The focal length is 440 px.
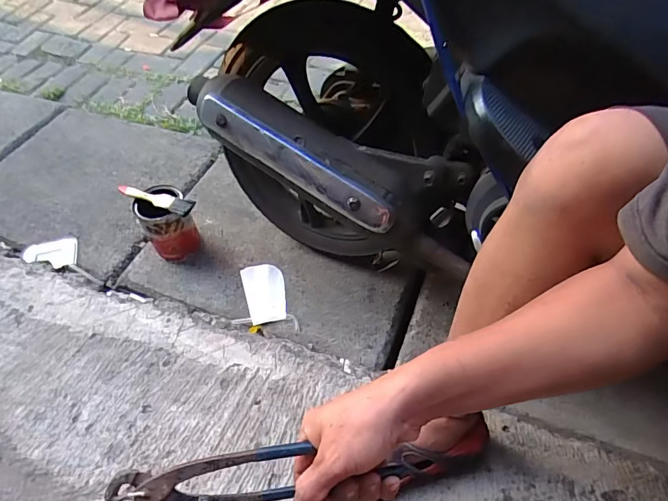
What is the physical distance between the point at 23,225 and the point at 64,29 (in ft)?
3.86

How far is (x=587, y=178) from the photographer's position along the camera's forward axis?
0.36 m

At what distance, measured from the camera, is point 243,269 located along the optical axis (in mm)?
923

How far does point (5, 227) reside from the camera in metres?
1.08

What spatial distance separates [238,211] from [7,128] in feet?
2.85

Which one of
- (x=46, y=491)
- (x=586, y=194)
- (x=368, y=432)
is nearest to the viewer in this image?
(x=368, y=432)

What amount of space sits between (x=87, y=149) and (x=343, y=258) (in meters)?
0.80

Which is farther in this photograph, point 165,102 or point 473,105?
point 165,102

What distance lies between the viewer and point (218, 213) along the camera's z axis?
3.385 feet

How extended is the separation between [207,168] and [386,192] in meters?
0.67

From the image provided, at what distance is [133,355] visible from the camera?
0.71m

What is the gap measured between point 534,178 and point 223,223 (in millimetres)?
755

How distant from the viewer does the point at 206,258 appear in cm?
95.5

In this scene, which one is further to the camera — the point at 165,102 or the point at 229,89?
the point at 165,102

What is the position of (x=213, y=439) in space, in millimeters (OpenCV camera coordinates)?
(-164, 257, 603)

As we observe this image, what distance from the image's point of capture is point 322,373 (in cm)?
69.9

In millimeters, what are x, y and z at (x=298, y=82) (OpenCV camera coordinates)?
(-58, -278, 735)

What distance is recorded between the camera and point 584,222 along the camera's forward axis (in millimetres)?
369

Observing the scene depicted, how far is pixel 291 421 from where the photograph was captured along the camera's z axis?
627 millimetres

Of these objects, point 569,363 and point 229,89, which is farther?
point 229,89

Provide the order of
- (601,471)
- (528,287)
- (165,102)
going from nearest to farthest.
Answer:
(528,287) → (601,471) → (165,102)

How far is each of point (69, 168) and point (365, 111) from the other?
2.791 feet

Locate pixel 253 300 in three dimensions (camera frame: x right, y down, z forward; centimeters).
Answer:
(-15.9, 9.9, 88.0)
